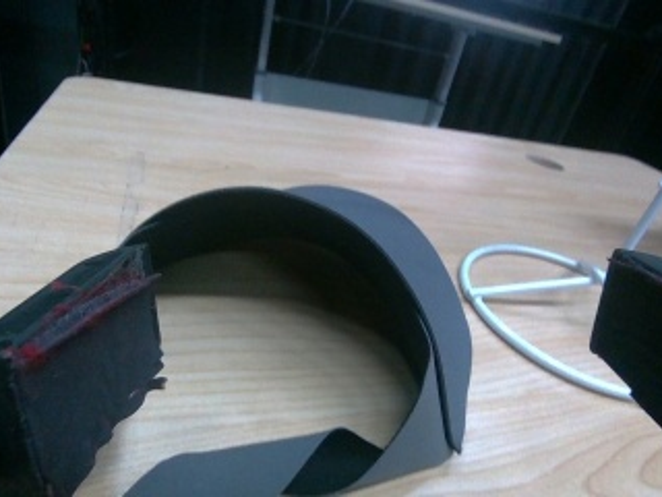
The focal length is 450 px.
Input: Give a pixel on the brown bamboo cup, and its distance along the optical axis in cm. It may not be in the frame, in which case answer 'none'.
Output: none
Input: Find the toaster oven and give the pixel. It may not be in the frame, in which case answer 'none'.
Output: none
